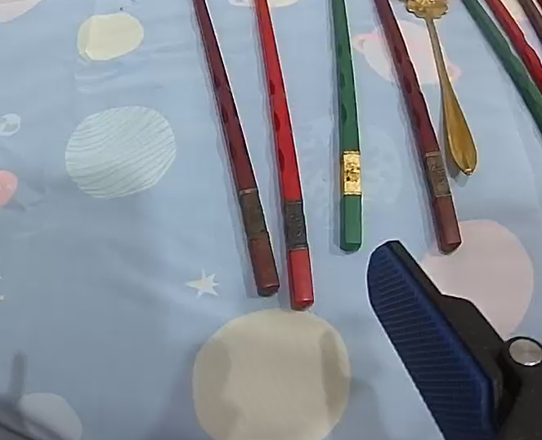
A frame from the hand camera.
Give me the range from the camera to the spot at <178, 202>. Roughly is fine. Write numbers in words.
Nineteen centimetres
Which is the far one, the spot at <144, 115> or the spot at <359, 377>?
The spot at <144, 115>
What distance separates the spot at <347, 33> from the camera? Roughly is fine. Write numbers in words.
Twenty-three centimetres
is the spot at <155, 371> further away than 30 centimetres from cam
No
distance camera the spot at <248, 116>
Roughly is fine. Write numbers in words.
Twenty-one centimetres
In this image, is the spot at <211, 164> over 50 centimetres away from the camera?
No
